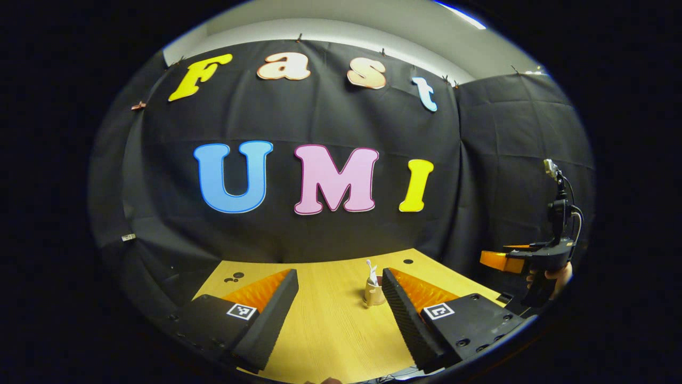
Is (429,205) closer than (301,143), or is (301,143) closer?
(301,143)

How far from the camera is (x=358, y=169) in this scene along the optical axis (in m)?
0.690

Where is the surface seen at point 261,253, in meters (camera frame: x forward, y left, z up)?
(0.685, 0.356, -0.299)

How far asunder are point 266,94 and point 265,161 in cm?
32.6

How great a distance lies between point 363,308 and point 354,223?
0.415m

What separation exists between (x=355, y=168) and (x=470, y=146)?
0.710 meters

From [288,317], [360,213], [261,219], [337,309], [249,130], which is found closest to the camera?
[288,317]

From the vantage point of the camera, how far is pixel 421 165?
76.6cm

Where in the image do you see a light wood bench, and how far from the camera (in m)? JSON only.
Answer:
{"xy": [330, 320], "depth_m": 0.397}

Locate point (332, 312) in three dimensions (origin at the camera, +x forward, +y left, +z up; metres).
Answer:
(0.437, 0.024, -0.434)

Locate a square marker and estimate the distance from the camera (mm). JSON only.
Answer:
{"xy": [241, 311], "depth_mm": 55}

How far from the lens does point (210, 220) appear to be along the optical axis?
0.562 m

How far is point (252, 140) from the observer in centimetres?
54.8

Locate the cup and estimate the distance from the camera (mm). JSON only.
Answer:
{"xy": [373, 292], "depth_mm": 448}

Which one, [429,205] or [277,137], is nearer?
[277,137]

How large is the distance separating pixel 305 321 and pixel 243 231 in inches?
18.61

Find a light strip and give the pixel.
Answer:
(461,15)

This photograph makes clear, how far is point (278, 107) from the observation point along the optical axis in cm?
55.7

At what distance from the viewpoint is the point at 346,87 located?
616 mm

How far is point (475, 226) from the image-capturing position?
0.723 metres

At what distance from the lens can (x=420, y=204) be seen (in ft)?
2.712
